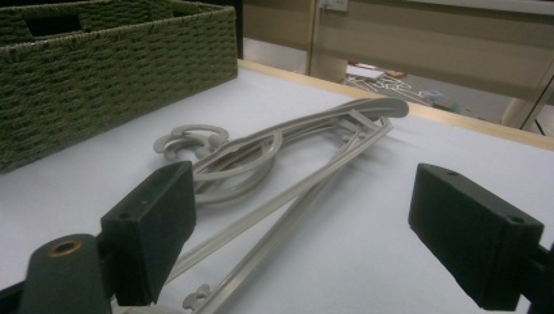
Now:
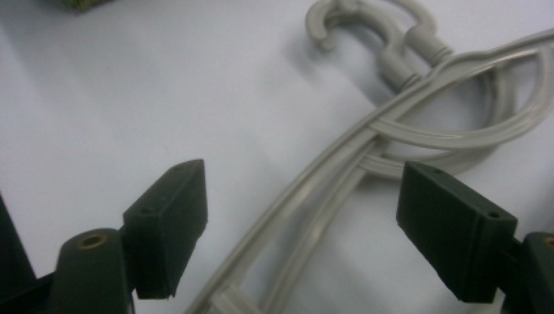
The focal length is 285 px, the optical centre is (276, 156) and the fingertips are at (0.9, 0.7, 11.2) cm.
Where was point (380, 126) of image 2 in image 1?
[196, 175]
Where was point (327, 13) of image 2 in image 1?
[168, 141]
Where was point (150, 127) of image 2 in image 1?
[50, 220]
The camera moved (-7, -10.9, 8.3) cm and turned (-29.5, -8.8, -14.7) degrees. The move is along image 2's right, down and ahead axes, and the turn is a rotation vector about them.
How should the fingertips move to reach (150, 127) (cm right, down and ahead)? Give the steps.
Same point in image 1: (50, 220)
Lens distortion: small
Without the rotation = (50, 220) rotated by (29.5, 8.8, 14.7) degrees = (112, 19)
Parallax in y = 19 - 127 = -108 px
Pixels from centre = 19 - 156 = -137 px
Depth = (focal length * move down - pixels from centre * move ahead) / parallax = (285 * (-10.9) - (-137) * 8.3) / (-108) = (-3106.5 - (-1137.1)) / (-108) = -1969.4 / (-108) = 18.2 cm
Right of the camera = (x - centre x) * depth / focal length = (150 - 276) * 18.2 / 285 = -8.0 cm
Down from the camera = (y - centre y) * depth / focal length = (127 - 156) * 18.2 / 285 = -1.9 cm
From the fingertips = (right, down, depth) - fingertips = (-8.0, -1.9, 18.2) - (0.9, 0.7, 11.2) = (-8.9, -2.6, 7.0) cm
If I closed now, would that point be between the fingertips? no
